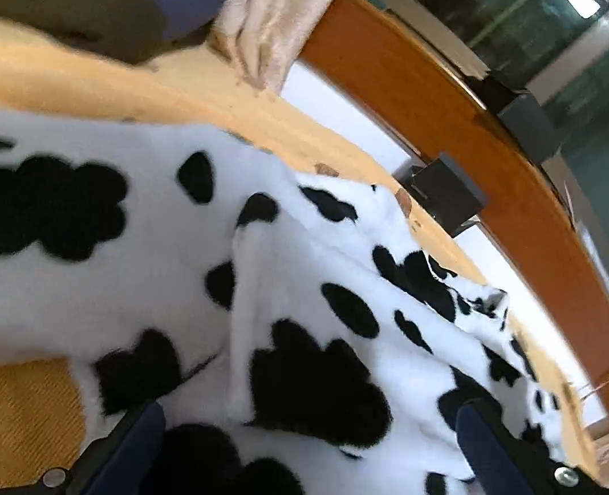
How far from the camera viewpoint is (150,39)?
0.246 metres

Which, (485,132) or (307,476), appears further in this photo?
(485,132)

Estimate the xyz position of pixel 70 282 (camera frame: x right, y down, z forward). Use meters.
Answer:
(-0.084, 0.009, 0.106)

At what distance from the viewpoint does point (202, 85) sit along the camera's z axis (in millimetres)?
303

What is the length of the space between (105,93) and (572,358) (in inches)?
31.48

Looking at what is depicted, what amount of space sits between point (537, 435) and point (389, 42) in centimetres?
46.9

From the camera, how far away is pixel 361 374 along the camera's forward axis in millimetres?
153

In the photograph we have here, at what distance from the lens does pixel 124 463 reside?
0.227ft

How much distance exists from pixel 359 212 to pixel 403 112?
20.6 centimetres

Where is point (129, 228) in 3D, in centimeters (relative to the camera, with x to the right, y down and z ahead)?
(-7.5, -1.0, 13.8)

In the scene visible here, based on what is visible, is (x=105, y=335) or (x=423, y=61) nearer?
(x=105, y=335)

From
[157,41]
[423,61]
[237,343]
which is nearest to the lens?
[237,343]

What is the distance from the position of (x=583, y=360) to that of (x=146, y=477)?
2.465 feet

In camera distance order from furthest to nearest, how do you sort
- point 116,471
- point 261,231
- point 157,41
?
point 157,41 → point 261,231 → point 116,471

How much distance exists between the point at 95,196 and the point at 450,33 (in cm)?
52.7

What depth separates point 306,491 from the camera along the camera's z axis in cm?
10.7

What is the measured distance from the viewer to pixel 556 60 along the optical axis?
37.7 cm

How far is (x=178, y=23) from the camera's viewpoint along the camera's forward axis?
268 millimetres

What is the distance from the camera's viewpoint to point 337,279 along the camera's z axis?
0.192m

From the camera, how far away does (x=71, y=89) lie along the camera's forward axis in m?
0.182

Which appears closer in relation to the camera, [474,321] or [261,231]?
[261,231]

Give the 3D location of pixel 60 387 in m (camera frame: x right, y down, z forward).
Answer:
(-0.086, 0.045, 0.094)

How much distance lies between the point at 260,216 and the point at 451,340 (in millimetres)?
170
